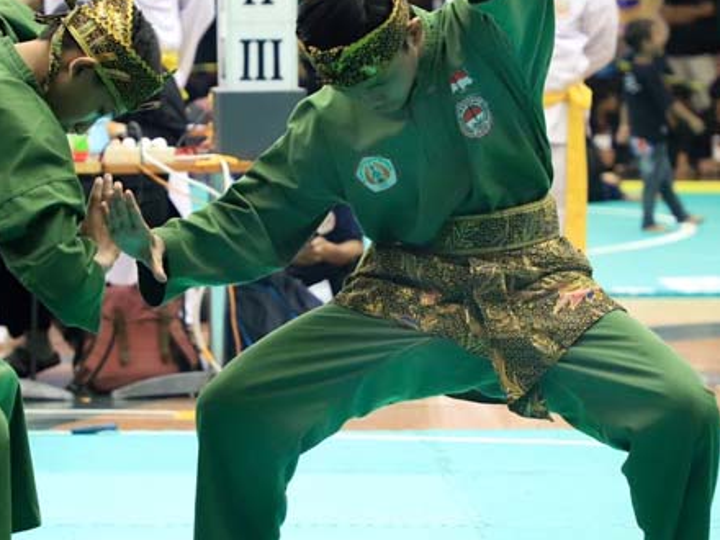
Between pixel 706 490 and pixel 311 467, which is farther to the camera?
pixel 311 467

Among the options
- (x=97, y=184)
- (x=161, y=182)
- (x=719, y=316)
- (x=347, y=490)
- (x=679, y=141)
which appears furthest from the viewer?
(x=679, y=141)

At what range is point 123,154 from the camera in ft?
21.7

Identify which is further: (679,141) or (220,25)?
(679,141)

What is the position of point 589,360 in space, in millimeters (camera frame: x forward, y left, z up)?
(3845, -430, -170)

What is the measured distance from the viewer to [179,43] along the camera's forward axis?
803cm

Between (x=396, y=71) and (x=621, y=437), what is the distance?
2.64ft

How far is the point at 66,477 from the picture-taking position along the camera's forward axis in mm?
5602

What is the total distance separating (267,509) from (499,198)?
2.47ft

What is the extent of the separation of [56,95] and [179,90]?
150 inches

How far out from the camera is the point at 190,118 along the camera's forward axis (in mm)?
8266

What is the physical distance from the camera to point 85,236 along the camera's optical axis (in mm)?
3631

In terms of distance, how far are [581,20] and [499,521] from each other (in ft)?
11.5

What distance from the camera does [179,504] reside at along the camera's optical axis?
525 centimetres

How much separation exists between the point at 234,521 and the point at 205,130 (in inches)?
139

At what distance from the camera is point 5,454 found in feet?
11.8

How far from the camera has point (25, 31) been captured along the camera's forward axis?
3.82m

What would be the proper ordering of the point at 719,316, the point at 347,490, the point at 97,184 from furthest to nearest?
the point at 719,316, the point at 347,490, the point at 97,184

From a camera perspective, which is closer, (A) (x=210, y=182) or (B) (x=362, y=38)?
(B) (x=362, y=38)

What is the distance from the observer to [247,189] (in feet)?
13.3

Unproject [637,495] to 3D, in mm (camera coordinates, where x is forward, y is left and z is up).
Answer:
(3828, -515, -419)

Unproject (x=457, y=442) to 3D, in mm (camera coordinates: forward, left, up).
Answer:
(6181, -293, -522)

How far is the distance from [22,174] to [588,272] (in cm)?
119
